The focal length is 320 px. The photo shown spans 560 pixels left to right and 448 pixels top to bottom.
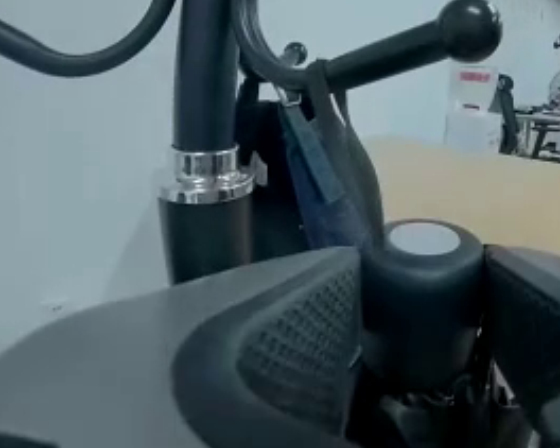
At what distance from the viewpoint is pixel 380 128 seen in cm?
151.9

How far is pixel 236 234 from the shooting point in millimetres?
181

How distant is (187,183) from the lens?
169 millimetres

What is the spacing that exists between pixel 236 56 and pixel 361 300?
126mm

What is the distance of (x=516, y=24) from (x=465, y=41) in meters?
3.488

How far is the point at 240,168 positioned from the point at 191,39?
0.073 metres

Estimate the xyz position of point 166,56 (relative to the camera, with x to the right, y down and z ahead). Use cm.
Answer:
(-35.2, -43.7, 88.2)

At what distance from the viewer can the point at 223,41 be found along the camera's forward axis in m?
0.147

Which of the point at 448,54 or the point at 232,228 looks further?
the point at 232,228

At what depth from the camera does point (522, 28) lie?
223.4 centimetres

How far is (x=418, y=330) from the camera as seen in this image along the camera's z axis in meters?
0.107

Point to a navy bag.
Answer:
(327, 173)

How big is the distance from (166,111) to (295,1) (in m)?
0.593

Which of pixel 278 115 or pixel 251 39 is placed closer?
pixel 251 39

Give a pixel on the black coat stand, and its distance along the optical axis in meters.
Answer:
(206, 66), 0.152 meters

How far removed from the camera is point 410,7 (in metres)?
1.314

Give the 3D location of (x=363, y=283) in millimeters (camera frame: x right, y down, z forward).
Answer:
(27, 21, 113)

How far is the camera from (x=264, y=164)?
0.869 ft

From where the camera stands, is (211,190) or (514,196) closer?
(211,190)

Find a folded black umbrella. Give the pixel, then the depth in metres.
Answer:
(429, 289), 0.099 metres
